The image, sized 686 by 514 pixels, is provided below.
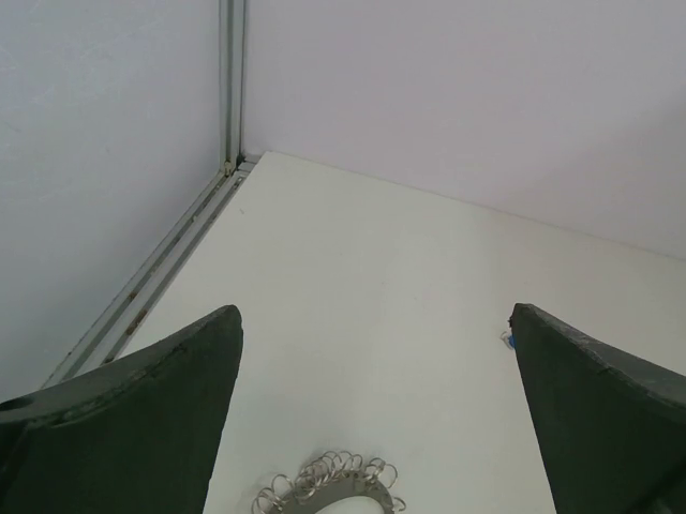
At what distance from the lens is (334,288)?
0.580 metres

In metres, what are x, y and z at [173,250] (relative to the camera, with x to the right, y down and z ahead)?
(-0.219, -0.009, 0.621)

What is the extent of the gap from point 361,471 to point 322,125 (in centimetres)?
53.1

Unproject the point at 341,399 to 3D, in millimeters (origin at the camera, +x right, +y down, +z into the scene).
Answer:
(-1, 143, 464)

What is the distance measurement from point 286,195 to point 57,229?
326 millimetres

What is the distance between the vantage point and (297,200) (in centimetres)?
70.5

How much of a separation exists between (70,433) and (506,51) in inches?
27.04

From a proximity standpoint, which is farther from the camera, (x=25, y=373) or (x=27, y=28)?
(x=25, y=373)

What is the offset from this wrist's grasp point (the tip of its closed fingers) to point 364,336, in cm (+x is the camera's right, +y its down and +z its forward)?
(1.5, 7.3, 38.1)

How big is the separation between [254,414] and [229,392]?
32.3 cm

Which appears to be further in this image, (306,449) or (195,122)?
(195,122)

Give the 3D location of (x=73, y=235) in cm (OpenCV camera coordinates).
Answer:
(-25.9, -2.1, 46.9)

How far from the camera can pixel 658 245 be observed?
29.80 inches

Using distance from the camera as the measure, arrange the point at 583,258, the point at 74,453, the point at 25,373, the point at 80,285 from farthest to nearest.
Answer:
the point at 583,258 → the point at 80,285 → the point at 25,373 → the point at 74,453

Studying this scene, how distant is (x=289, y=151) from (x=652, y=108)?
0.559m

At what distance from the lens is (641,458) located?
72 mm

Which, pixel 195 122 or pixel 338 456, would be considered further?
pixel 195 122

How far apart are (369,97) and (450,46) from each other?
141 mm

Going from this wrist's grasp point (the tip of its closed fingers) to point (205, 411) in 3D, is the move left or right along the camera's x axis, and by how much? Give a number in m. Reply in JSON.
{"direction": "left", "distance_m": 0.046}

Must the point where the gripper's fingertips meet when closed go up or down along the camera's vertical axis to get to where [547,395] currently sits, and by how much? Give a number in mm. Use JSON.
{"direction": "down", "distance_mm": 17}

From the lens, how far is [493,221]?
753 mm

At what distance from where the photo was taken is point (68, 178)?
0.441 metres

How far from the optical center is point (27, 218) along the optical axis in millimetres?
404

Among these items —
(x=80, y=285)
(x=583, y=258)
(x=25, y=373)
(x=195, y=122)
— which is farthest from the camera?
(x=583, y=258)

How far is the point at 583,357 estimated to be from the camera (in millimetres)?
95

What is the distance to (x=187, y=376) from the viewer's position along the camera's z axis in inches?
4.30

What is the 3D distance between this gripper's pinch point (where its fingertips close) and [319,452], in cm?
31.6
